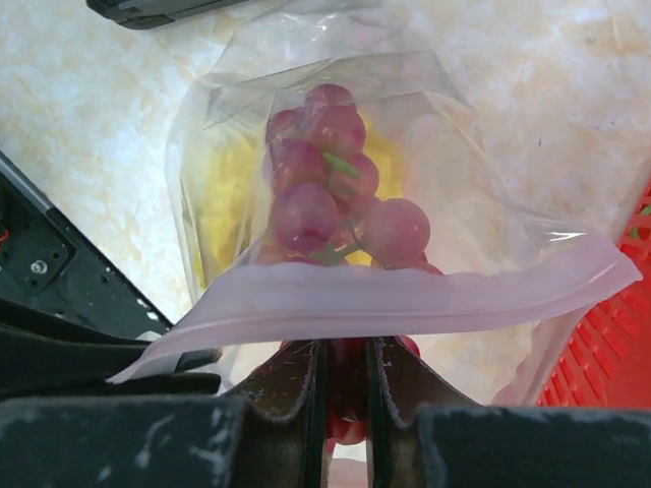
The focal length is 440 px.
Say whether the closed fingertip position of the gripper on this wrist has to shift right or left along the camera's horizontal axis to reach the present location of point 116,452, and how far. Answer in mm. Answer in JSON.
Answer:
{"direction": "left", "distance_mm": 24}

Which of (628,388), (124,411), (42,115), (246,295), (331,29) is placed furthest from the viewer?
(42,115)

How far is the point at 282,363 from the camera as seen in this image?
92mm

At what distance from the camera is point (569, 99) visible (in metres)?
0.33

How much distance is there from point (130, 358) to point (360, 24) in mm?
329

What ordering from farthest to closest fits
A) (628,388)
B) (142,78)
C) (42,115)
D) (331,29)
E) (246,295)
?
1. (42,115)
2. (142,78)
3. (331,29)
4. (628,388)
5. (246,295)

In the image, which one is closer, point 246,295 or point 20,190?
point 246,295

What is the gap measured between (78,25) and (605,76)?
453mm

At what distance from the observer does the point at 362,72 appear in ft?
1.21

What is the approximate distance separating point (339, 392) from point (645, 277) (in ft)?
0.85

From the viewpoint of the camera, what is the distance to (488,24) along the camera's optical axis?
33.6cm

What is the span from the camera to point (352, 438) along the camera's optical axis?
0.356 feet

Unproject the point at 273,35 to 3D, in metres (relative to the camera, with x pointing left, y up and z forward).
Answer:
(0.043, 0.176, 0.375)

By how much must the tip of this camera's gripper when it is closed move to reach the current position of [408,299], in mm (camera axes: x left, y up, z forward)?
(-12, 8, -40)

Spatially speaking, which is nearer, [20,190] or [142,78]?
[142,78]

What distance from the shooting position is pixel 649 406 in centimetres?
20.7

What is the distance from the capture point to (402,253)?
115mm

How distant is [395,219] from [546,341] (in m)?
0.32

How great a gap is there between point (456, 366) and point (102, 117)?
40.0cm

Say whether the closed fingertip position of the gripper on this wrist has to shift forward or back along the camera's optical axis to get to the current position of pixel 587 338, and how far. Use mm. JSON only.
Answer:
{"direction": "forward", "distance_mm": 166}

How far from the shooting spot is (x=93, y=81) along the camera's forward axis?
42.1cm

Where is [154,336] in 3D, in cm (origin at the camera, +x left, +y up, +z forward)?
(16.8, -9.1, 45.0)

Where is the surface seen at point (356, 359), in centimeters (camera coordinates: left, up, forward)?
(-0.8, -2.8, 10.7)

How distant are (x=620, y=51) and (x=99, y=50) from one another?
0.44 metres

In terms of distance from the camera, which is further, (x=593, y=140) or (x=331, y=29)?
(x=331, y=29)

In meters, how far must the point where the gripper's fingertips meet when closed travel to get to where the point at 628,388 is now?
0.19

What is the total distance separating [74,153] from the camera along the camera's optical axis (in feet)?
1.44
